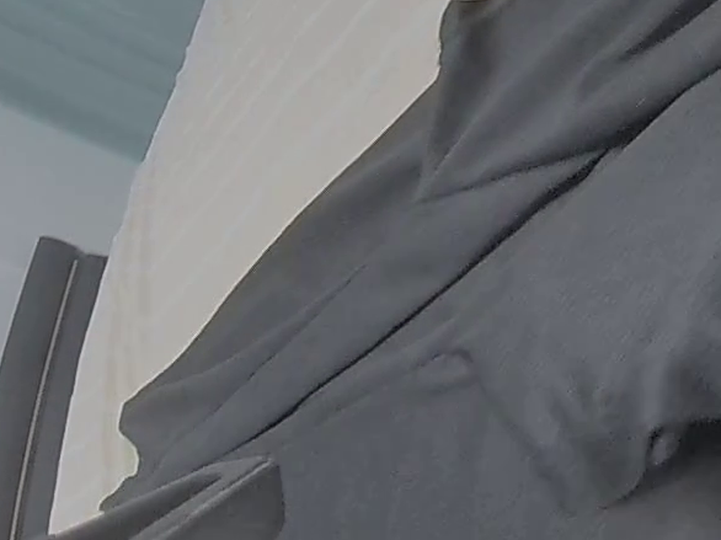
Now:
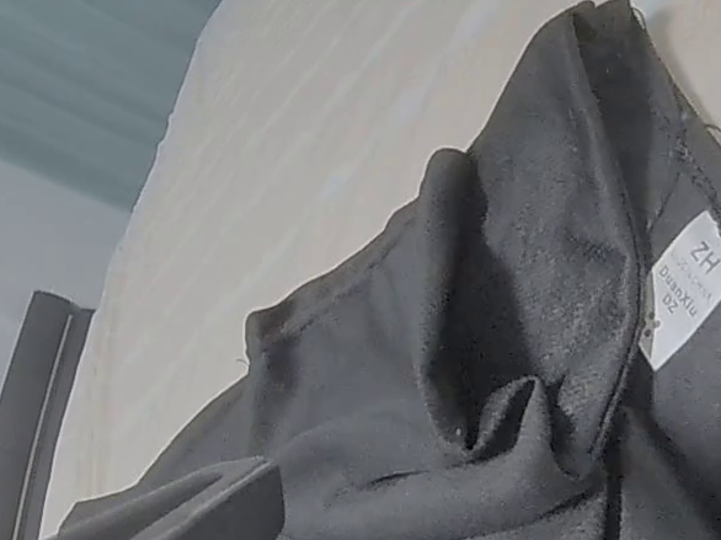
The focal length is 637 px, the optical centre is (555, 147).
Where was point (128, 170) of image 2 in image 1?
[134, 116]
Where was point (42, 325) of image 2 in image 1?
[48, 272]
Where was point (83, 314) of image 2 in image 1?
[90, 260]
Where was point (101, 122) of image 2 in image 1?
[109, 69]
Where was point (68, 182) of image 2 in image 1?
[74, 131]
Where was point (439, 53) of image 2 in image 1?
out of view
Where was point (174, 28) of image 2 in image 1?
out of view
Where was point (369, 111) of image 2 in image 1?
out of view
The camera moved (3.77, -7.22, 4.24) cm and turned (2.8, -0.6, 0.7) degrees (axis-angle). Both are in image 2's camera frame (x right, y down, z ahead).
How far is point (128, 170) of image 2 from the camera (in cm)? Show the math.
In image 1: (134, 116)
Lens distortion: too large to triangulate
Estimated depth ≈ 214.3 cm
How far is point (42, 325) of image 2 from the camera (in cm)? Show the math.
In image 1: (48, 272)
Lens distortion: too large to triangulate
Estimated depth ≈ 186.5 cm
